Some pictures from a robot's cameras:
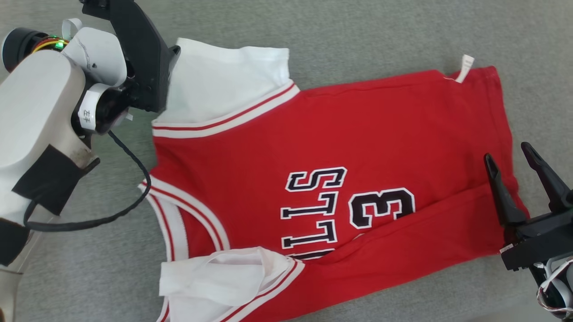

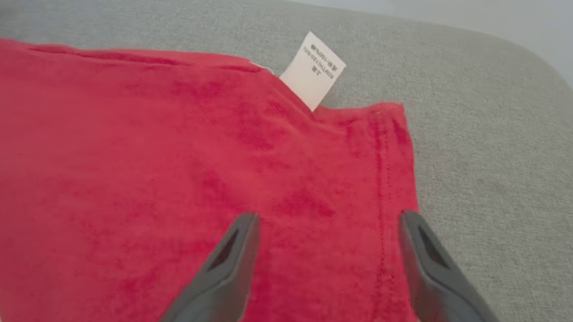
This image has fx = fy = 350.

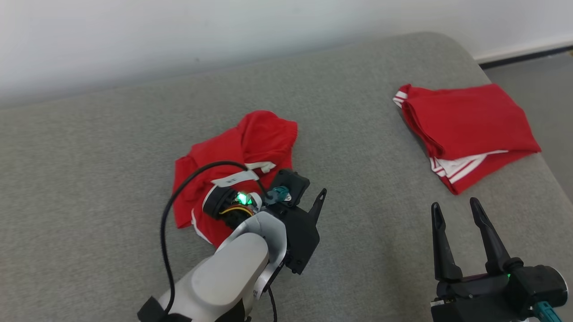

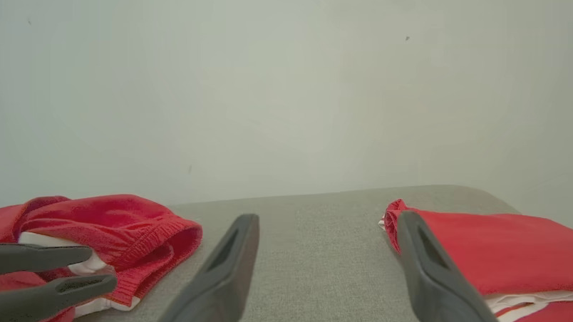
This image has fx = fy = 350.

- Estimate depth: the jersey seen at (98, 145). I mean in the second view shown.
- About 17.0 cm.
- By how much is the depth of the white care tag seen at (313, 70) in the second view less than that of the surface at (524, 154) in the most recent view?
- 43.0 cm.
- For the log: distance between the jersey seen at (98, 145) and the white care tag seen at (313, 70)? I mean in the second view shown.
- About 10.4 cm.
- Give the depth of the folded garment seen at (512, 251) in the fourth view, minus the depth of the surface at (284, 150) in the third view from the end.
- 10.1 cm.
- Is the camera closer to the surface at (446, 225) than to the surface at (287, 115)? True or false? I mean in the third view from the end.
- True.
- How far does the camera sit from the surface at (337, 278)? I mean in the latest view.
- About 29.5 cm.
